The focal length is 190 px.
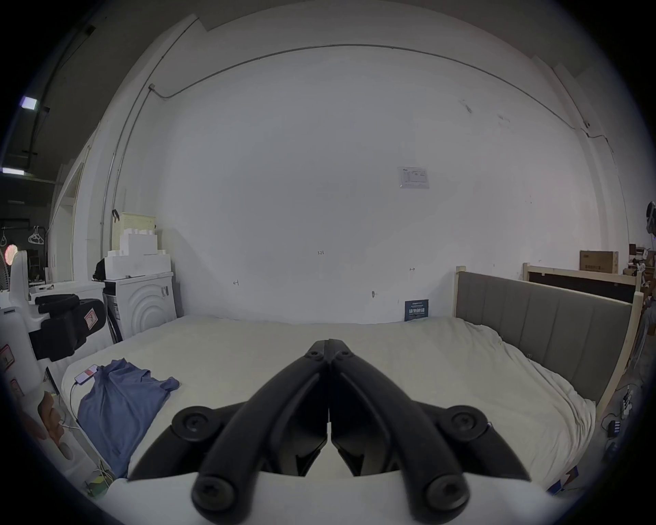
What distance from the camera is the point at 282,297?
130.3 centimetres

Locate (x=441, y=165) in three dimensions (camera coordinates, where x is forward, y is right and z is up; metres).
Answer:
(1.169, 0.847, 0.722)

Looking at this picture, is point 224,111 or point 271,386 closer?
point 271,386

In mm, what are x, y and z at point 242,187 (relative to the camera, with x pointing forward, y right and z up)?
(1306, -643, 570)

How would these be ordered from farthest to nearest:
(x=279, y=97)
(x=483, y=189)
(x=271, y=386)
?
(x=279, y=97), (x=483, y=189), (x=271, y=386)

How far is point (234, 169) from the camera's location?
1.31 metres

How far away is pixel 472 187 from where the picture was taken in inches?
45.35

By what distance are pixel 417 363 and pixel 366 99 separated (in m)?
1.80

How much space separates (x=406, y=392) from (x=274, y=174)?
1459 mm

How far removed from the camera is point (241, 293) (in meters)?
1.33

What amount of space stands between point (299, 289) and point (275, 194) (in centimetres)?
68.2

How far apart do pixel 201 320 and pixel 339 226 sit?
46.23 inches

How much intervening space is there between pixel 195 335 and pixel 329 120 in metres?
1.73

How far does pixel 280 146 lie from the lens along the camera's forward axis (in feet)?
4.17

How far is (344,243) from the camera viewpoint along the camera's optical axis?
4.126ft

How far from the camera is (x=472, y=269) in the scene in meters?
1.18

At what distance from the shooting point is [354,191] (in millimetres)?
1238

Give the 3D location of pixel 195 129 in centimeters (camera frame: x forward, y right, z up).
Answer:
(132.8, -130.9, 132.2)

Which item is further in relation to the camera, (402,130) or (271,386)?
(402,130)

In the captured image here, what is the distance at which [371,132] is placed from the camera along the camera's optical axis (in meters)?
1.20

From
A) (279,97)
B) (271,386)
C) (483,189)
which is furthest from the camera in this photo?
(279,97)

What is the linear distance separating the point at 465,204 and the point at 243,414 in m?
1.61

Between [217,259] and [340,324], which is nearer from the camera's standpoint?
[340,324]
